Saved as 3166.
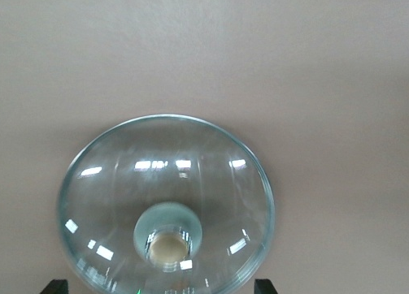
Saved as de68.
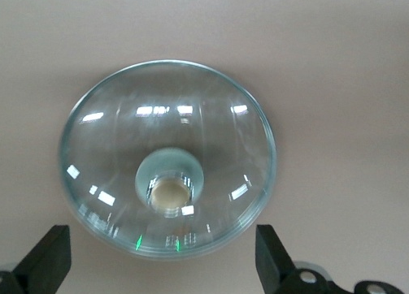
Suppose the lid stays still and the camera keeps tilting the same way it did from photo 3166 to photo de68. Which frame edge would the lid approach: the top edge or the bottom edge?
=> The top edge.
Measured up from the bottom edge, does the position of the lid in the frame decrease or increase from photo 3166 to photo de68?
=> Increase.
